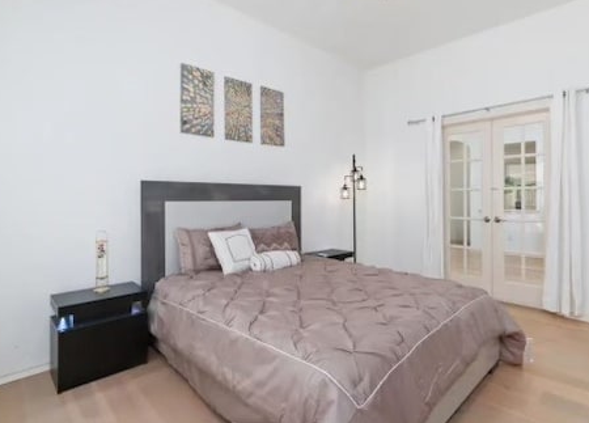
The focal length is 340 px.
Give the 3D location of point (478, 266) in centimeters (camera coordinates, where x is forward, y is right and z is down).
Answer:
(375, 211, 62)

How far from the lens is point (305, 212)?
156 inches

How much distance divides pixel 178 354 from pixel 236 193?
4.90 feet

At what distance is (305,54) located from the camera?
391 cm

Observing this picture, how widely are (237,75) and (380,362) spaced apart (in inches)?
114

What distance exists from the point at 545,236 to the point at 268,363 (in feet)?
10.3

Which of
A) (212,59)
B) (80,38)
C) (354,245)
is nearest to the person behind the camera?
(80,38)

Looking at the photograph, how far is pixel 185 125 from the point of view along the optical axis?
2982 millimetres

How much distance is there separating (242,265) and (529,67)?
10.9 feet

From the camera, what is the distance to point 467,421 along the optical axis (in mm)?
1699

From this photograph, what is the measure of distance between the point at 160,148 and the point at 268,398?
217cm

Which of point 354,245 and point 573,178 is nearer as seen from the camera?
point 573,178

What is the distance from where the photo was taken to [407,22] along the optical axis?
3.34 metres

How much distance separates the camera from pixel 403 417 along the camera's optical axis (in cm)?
129

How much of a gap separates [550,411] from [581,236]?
1883mm

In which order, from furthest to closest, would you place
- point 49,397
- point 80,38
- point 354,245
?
point 354,245 → point 80,38 → point 49,397

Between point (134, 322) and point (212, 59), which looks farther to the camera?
point (212, 59)

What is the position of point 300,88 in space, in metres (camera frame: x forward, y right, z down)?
(3.86, 0.08, -1.42)

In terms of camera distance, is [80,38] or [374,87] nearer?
[80,38]

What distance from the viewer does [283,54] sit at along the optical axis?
12.1 feet

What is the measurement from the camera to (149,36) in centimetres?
276

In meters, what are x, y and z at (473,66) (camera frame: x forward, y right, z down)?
(3.56, 1.97, -1.60)

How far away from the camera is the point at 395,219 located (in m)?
4.39
